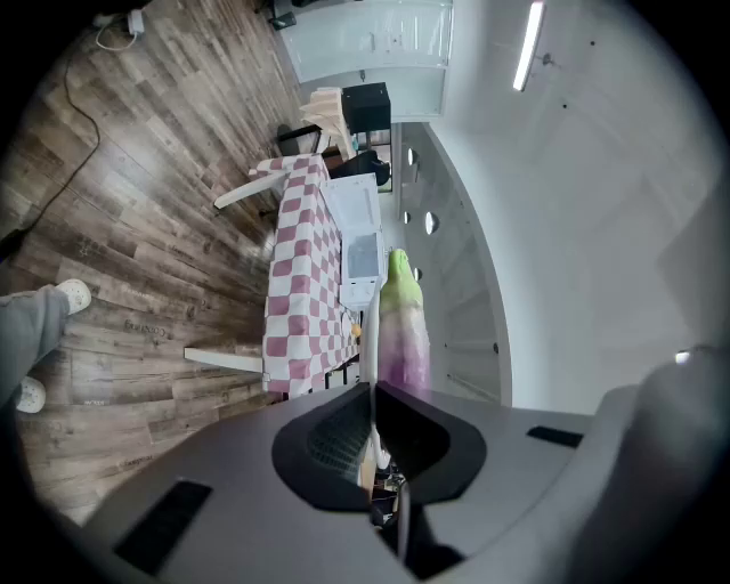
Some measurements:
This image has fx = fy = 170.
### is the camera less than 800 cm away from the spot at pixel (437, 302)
Yes.

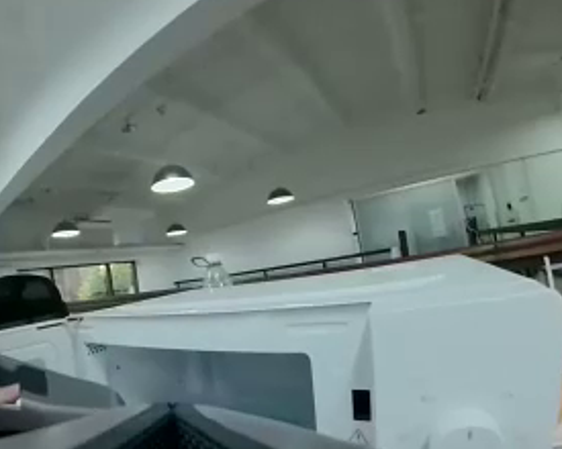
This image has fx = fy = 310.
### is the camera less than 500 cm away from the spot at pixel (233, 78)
Yes.

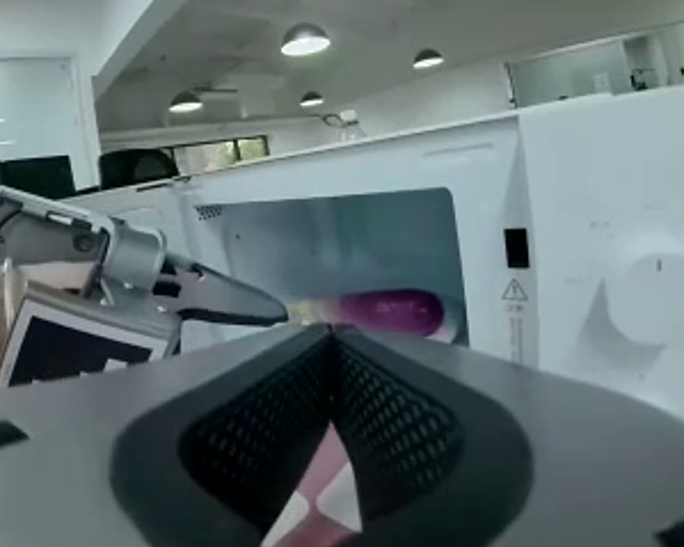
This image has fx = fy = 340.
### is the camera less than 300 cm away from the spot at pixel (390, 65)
No.

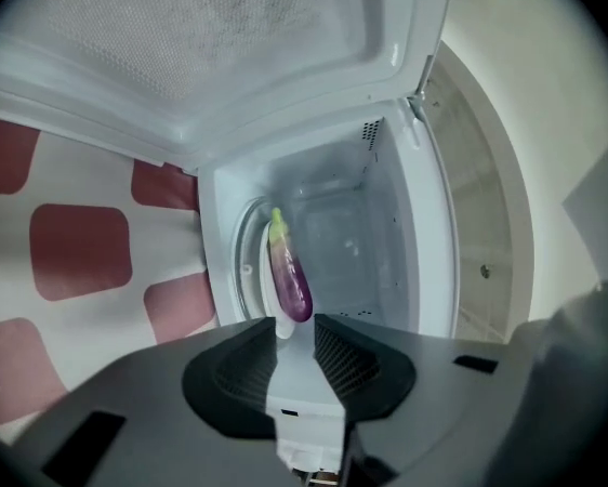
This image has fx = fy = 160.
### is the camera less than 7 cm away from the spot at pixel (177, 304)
No.

